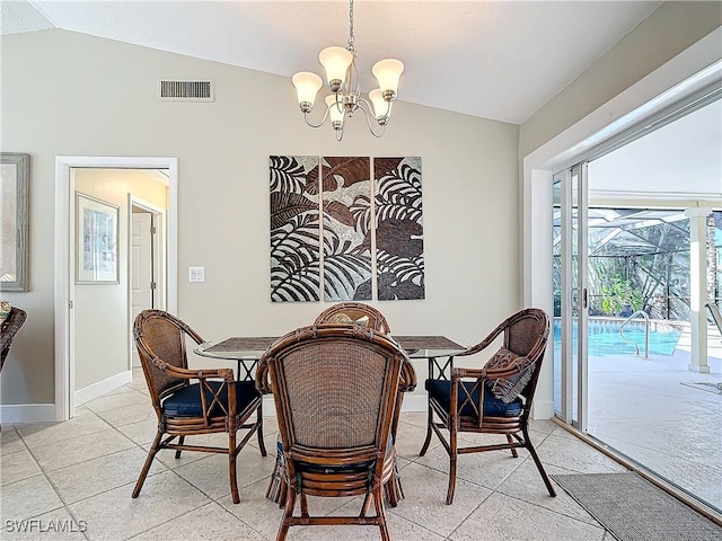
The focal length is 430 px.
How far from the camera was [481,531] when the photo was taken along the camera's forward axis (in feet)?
6.27

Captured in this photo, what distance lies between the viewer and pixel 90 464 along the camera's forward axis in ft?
8.59

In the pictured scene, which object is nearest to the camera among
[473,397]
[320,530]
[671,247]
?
[320,530]

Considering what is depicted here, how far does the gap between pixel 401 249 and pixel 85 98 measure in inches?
111

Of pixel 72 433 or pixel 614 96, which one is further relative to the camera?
pixel 72 433

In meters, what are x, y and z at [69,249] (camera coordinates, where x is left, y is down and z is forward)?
(2.36, -0.17, 3.52)

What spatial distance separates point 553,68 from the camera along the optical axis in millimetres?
2816

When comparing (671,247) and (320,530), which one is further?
(671,247)

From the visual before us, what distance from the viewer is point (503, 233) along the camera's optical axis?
3736 millimetres

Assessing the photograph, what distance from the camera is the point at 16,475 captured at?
2479 mm

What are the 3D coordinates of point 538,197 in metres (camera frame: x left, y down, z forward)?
(-1.44, -0.59, 3.51)

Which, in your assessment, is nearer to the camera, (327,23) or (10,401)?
(327,23)

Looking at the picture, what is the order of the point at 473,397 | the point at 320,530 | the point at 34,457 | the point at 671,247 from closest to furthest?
the point at 320,530 < the point at 473,397 < the point at 34,457 < the point at 671,247

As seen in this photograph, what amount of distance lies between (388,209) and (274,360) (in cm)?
233

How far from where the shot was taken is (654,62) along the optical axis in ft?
6.98

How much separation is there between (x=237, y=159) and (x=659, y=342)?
445 centimetres

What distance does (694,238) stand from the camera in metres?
2.98

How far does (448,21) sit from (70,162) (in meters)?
3.03

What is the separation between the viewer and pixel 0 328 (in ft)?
9.86

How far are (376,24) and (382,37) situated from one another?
0.45 ft

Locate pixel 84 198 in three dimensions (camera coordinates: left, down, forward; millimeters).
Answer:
(2580, -667, 4039)

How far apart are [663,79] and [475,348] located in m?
1.67

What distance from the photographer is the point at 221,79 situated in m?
3.56
